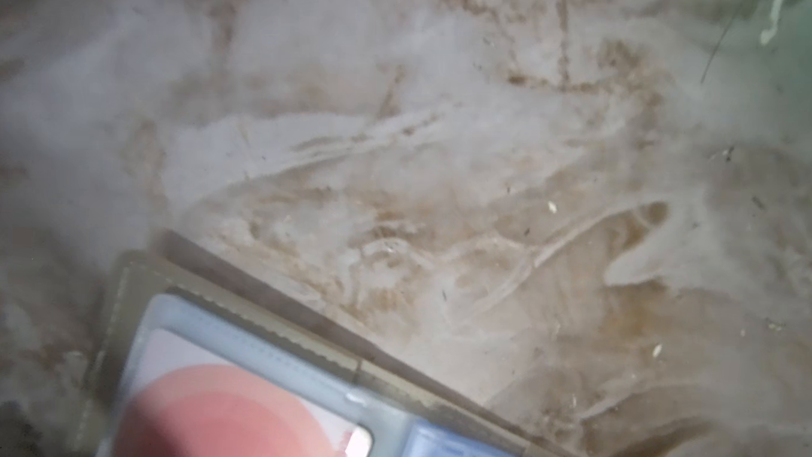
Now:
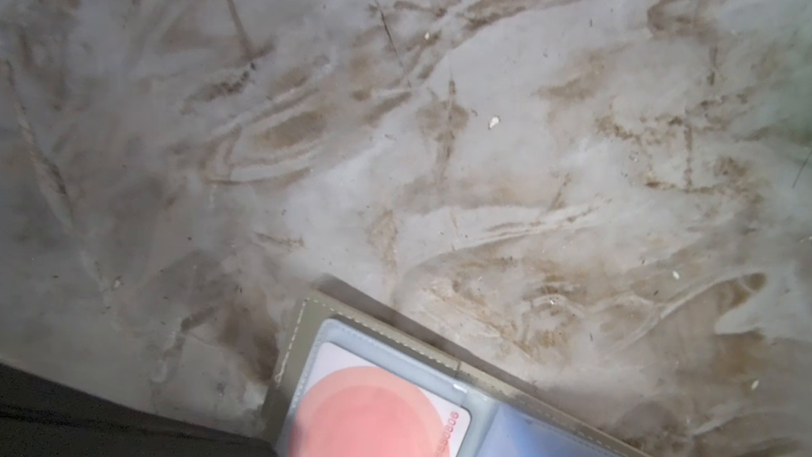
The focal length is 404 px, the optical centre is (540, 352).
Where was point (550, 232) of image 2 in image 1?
[380, 151]
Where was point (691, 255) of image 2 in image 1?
[571, 179]
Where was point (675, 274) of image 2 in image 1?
[551, 206]
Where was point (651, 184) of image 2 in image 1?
[515, 80]
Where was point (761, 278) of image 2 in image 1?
[662, 208]
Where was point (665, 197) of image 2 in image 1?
[533, 99]
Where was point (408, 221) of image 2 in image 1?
[180, 138]
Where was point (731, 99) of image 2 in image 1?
out of view
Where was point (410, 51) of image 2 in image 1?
out of view
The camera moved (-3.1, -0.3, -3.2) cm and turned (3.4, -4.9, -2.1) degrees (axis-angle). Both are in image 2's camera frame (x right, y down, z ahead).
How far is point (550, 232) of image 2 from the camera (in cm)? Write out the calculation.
Match in image 1: (380, 151)
Lens distortion: small, but non-square pixels can throw off triangulation
Estimated depth ~ 13.2 cm
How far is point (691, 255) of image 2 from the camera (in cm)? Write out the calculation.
Match in image 1: (571, 179)
Lens distortion: small, but non-square pixels can throw off triangulation
Estimated depth ~ 12.7 cm
